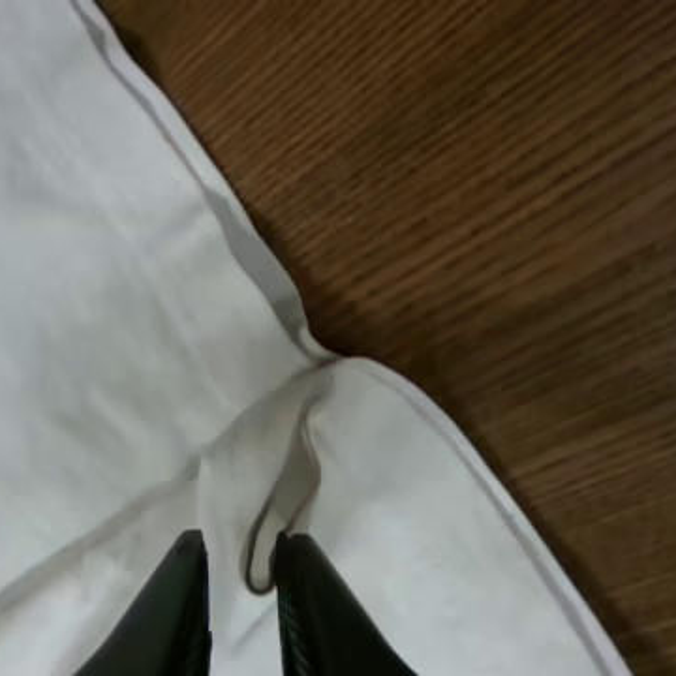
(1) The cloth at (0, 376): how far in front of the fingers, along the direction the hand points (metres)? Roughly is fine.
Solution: Around 0.09 m to go.
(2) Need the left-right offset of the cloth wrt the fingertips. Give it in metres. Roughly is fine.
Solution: That's 0.08 m to the left.
